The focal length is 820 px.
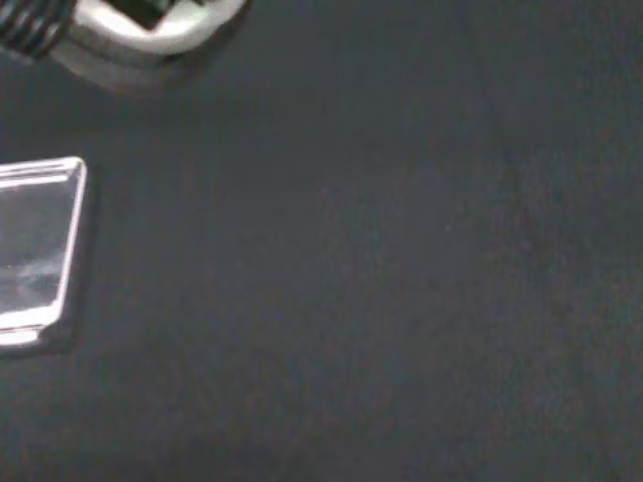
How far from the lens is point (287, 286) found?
0.337 m

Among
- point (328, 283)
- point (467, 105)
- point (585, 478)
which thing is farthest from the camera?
point (467, 105)

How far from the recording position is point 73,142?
413 millimetres

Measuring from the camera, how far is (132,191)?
1.263 ft

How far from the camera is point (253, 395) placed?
30.5 centimetres

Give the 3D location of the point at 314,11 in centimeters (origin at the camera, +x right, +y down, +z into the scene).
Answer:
(-0.4, -12.9, 46.4)

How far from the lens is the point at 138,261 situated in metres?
0.356

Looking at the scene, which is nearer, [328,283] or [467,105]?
[328,283]

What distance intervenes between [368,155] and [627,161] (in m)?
0.114

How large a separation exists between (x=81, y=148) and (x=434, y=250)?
0.612 ft

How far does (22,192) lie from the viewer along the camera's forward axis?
1.281 ft

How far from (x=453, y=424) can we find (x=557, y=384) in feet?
0.134

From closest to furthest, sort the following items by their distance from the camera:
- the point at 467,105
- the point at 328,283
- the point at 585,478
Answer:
the point at 585,478 < the point at 328,283 < the point at 467,105

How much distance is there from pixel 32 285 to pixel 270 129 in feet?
0.437

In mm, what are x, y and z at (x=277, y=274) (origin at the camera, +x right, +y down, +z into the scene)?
(-19, 14, 342)

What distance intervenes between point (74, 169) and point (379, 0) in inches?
7.63

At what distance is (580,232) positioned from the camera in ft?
1.110

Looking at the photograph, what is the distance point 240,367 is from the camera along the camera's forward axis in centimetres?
31.4

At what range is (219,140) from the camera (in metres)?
0.402

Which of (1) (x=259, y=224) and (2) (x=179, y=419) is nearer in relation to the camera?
(2) (x=179, y=419)

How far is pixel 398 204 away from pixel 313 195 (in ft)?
0.127

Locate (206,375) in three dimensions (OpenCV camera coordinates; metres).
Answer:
(-0.044, 0.052, 0.313)

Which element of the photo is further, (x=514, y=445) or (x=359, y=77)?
(x=359, y=77)
